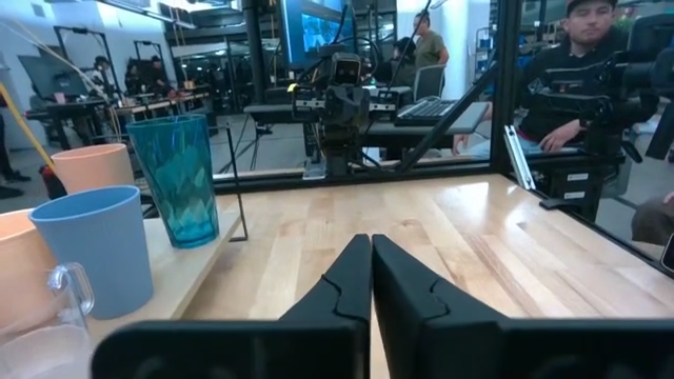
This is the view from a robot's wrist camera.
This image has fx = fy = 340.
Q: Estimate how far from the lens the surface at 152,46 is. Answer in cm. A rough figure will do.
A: 422 centimetres
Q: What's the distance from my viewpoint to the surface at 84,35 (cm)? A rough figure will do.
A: 386 centimetres
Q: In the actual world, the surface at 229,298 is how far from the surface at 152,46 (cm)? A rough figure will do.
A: 482 centimetres
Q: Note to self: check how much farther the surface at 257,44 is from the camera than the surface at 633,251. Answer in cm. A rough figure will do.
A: 74 centimetres
